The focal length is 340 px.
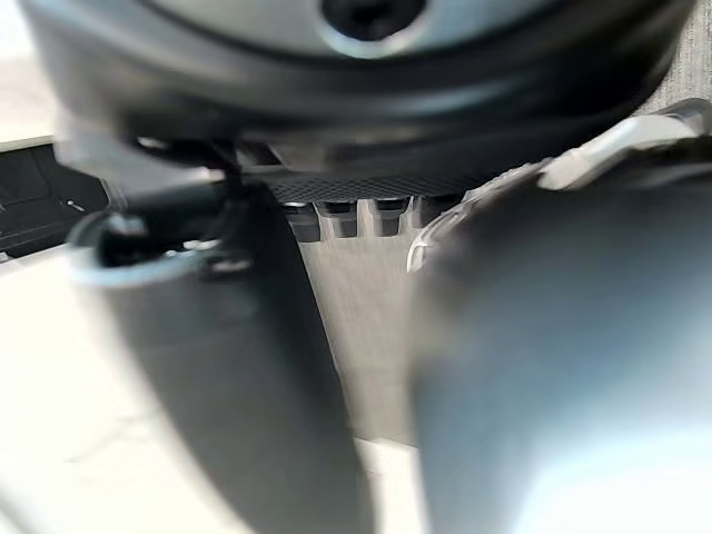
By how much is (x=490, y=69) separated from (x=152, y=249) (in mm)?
56

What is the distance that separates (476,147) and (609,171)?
0.029 metres

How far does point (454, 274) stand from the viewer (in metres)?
0.076

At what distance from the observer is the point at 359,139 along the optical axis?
0.057 metres

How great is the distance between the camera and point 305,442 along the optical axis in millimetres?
63

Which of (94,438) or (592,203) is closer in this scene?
(592,203)

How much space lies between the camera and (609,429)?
52mm

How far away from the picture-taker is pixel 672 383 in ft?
0.164

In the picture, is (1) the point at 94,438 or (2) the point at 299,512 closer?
(2) the point at 299,512

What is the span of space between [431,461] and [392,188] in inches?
2.37

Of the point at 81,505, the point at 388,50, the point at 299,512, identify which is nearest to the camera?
the point at 388,50

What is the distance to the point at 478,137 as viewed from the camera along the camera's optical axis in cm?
5.6

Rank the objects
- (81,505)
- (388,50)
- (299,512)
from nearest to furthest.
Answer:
1. (388,50)
2. (299,512)
3. (81,505)

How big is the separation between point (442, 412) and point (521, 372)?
0.018 metres

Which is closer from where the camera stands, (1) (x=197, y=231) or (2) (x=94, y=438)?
(1) (x=197, y=231)

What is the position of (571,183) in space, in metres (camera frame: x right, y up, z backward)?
(0.046, 0.020, -0.074)

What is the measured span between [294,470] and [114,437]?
1.042 m

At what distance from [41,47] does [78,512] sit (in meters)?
1.131

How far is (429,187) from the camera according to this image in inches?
2.96

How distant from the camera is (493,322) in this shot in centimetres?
6.9

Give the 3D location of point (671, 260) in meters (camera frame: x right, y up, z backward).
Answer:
(0.052, 0.002, -0.055)

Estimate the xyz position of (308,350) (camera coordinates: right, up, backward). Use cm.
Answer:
(-1.0, -1.4, -6.1)

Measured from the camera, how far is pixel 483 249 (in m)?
0.075
